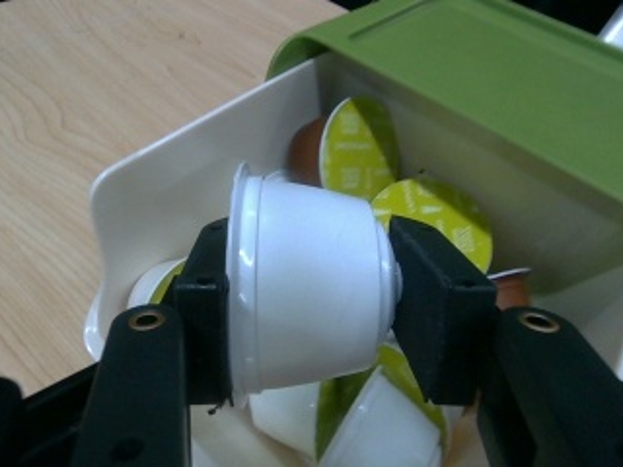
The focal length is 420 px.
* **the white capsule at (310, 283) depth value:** 82 millimetres
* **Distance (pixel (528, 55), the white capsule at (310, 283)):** 171 millimetres
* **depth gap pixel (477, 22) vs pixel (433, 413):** 61 millimetres
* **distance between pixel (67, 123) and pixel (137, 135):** 50 millimetres
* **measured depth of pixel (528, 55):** 193 millimetres
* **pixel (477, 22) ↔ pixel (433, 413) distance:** 179 millimetres
